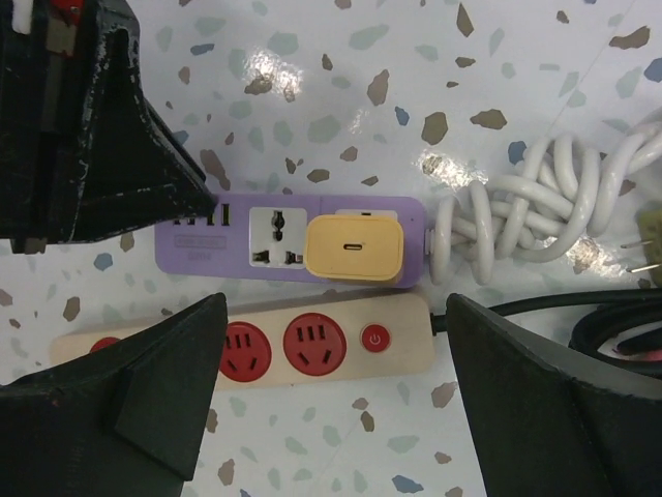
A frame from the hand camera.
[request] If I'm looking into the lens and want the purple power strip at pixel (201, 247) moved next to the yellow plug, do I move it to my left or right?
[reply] left
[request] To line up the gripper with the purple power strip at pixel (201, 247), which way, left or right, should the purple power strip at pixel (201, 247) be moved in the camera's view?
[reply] right
